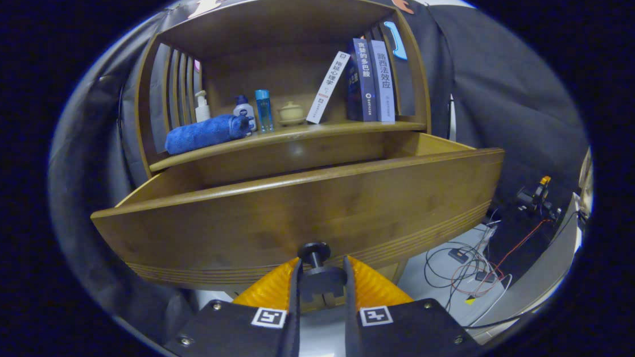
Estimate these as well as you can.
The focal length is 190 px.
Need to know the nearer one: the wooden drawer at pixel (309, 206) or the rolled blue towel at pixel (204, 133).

The wooden drawer

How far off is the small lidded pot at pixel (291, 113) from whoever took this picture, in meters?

0.485 m

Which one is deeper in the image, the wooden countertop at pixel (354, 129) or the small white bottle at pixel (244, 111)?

The small white bottle

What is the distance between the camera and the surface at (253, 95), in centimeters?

53.6 cm

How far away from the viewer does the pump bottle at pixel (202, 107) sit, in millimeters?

428 mm

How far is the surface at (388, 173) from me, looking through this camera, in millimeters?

138 mm

